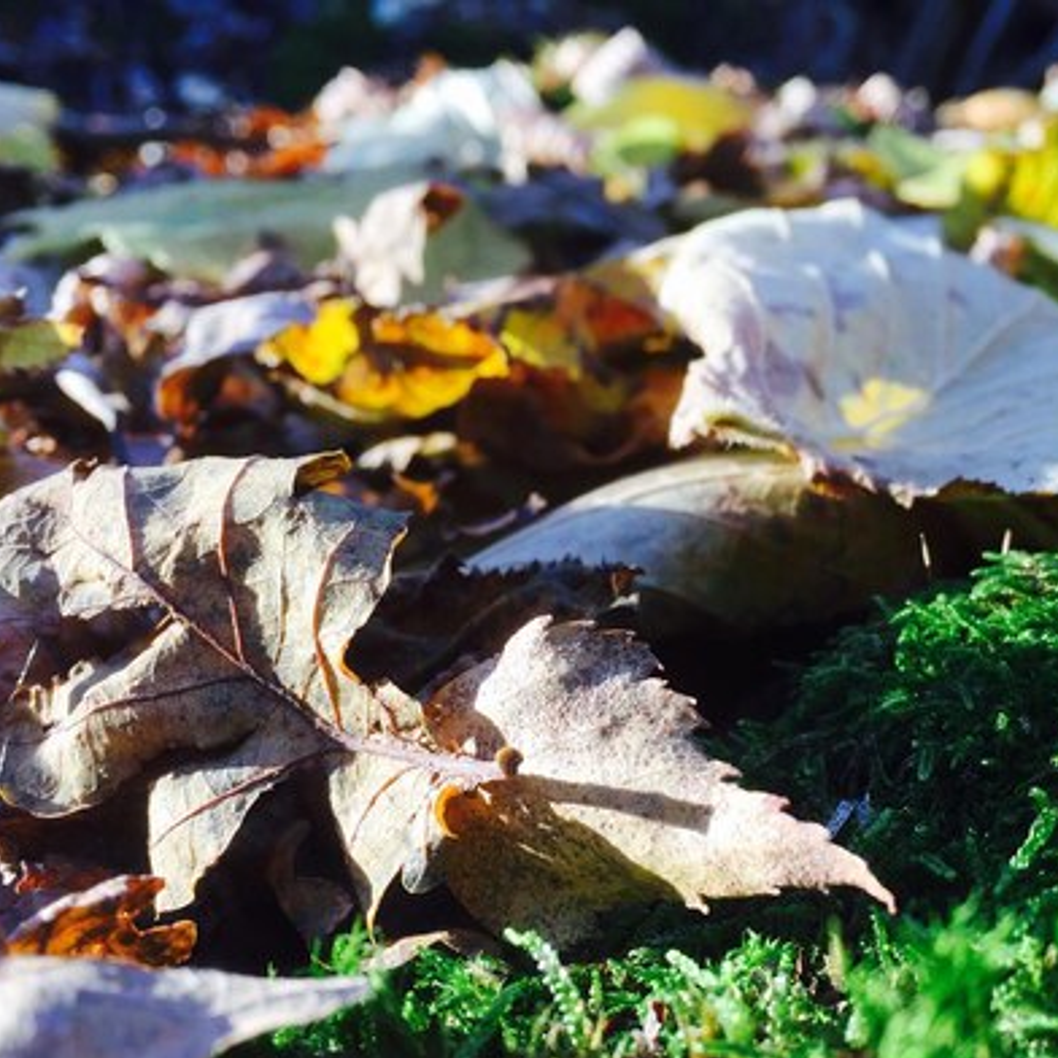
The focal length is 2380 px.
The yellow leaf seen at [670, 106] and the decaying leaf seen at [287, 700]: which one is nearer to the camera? In the comparison between the yellow leaf seen at [670, 106] and the decaying leaf seen at [287, 700], the closer to the camera is the decaying leaf.
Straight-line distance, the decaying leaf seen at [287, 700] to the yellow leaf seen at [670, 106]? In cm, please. A string stretched from the decaying leaf seen at [287, 700] to the yellow leaf seen at [670, 106] would measure 58.3 cm.
